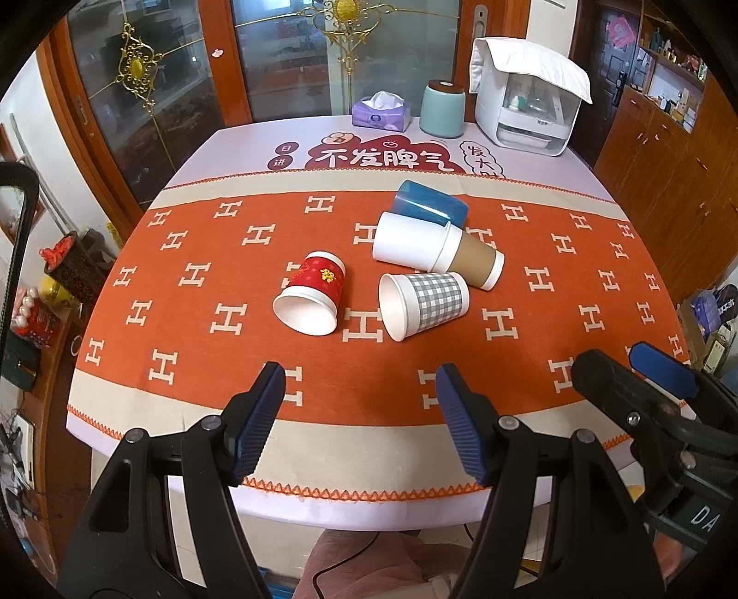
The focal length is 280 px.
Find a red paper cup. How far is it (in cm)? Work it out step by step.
Position in the image: (306, 306)
Edges: (294, 328), (343, 263)
Size in the image = √((343 − 294)² + (328 − 263)²) = 81 px
Physical size ≈ 9.9 cm
Distance from the camera = focal length × physical size / size in the image = 280 × 9.9 / 81 = 34.2 cm
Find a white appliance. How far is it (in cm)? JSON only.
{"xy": [529, 90], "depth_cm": 48.8}
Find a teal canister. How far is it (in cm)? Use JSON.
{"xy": [444, 98], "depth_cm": 54.6}
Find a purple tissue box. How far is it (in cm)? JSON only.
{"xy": [393, 119], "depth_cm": 62.1}
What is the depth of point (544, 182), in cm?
54.2
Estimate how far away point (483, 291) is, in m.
0.371
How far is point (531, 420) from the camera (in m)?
0.269
